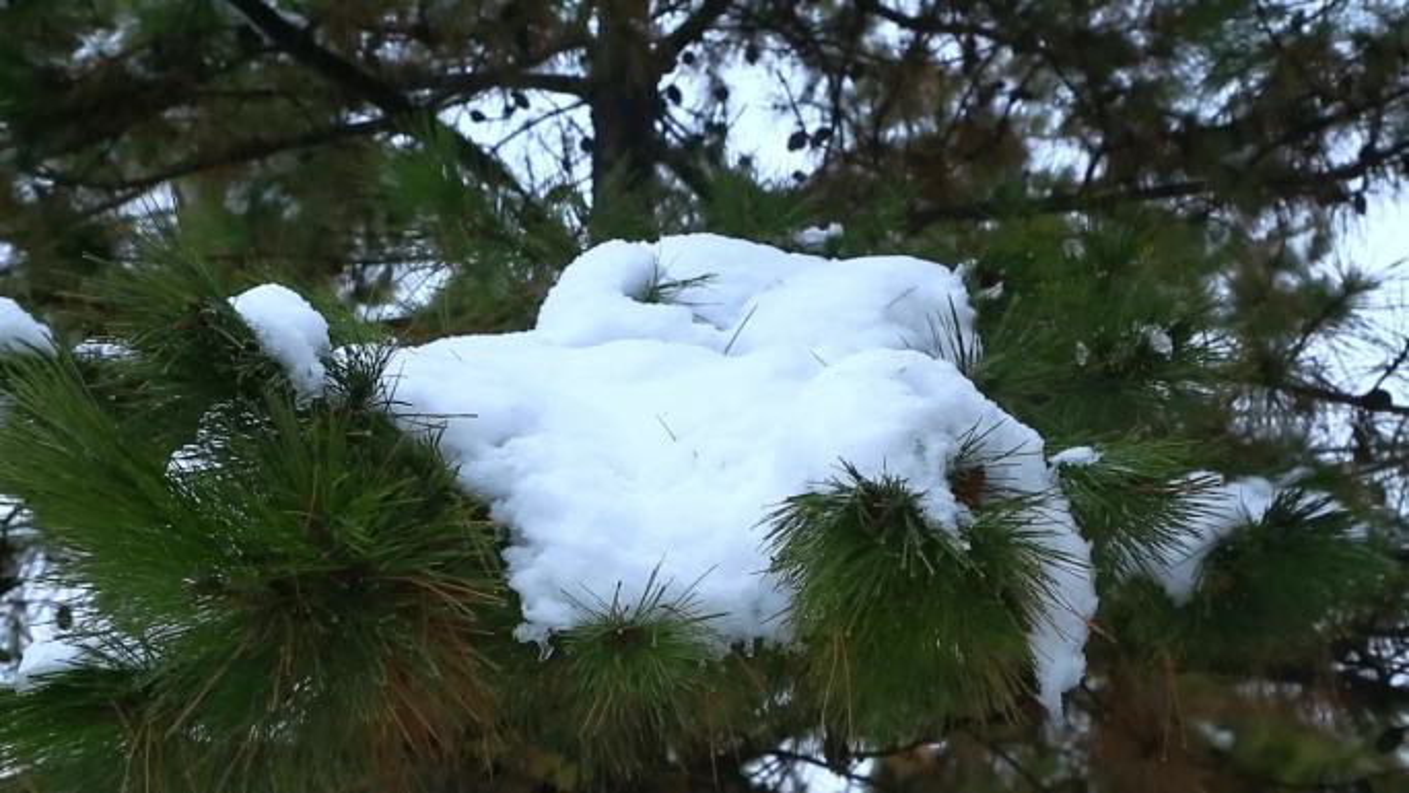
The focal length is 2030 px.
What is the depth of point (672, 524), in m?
1.36
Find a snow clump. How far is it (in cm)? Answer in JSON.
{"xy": [719, 427], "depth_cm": 143.9}
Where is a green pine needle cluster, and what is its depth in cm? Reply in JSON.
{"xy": [907, 604], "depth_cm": 126.6}
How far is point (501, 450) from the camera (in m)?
1.40
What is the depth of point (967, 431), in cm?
134.8
